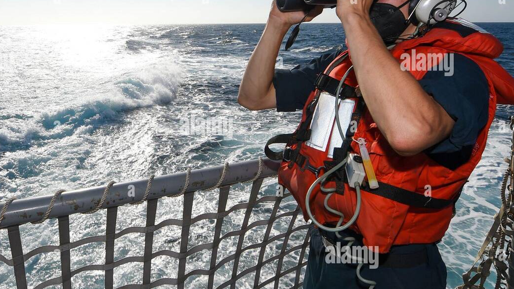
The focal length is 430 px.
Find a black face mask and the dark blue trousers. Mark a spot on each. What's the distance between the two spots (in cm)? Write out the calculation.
Black face mask: at (388, 20), depth ~ 100.3 cm
Dark blue trousers: at (392, 288), depth ~ 103.8 cm
Offset in the image plane ~ 63.8 cm
Depth offset = 103.8 - 100.3 = 3.5 cm
Straight-line distance = sqrt(offset in the image plane**2 + depth offset**2) = sqrt(63.8**2 + 3.5**2) = 63.9 cm
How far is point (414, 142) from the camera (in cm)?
78.4
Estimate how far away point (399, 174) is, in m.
0.931
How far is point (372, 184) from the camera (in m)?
0.930
